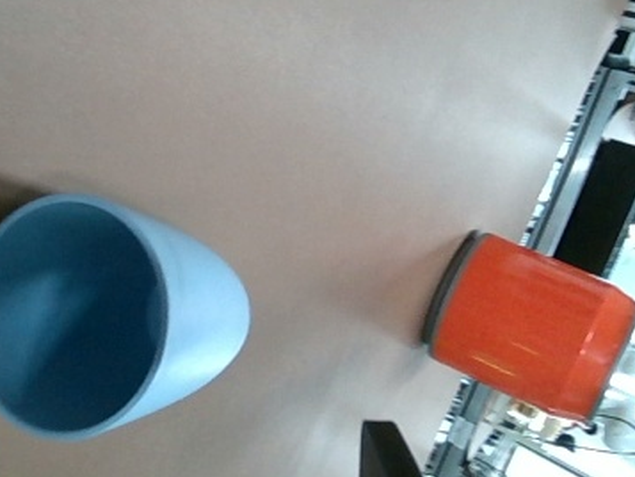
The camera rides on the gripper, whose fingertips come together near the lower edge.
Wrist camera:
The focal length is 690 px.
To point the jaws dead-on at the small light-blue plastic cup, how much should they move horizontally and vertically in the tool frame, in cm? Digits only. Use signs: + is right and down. [-3.8, -0.5]
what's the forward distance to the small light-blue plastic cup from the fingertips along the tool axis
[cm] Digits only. 12.4
